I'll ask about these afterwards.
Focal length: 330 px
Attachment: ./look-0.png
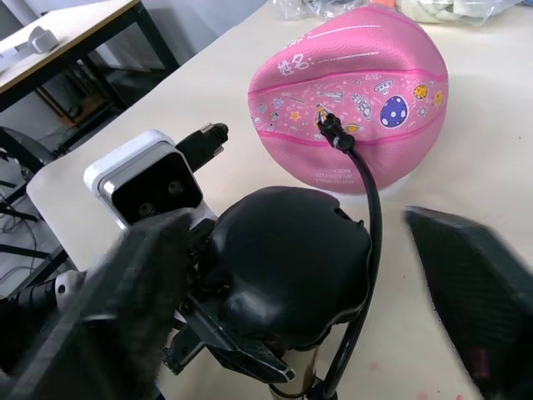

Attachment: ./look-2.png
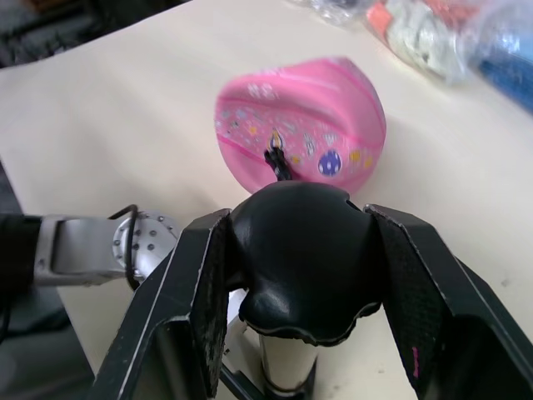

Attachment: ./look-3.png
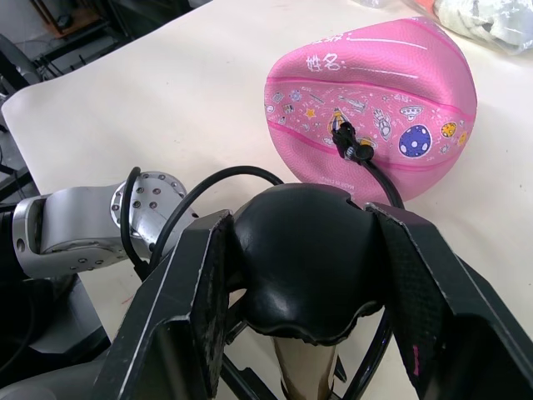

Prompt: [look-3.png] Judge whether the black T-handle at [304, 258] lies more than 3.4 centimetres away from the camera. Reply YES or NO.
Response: YES

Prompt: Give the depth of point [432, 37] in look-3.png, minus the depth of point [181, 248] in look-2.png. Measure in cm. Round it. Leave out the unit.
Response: 15

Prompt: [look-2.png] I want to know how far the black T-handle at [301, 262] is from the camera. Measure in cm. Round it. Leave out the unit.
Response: 8

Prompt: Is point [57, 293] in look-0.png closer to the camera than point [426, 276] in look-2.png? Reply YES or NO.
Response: NO

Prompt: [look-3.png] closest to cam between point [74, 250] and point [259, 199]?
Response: point [259, 199]

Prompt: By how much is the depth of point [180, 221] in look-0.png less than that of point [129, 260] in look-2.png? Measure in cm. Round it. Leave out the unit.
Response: 17

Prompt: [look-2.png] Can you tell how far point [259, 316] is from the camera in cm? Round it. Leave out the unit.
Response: 7

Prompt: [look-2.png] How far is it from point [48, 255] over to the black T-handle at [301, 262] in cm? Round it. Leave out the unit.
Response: 25

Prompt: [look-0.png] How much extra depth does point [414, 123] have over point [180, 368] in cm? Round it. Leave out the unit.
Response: 7

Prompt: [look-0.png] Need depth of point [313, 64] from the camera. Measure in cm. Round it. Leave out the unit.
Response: 27

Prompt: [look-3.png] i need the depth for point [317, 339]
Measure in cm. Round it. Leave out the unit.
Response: 7

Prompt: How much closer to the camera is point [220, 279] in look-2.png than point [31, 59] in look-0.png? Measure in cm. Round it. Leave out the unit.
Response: 111

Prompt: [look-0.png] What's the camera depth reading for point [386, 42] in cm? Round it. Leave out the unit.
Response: 23

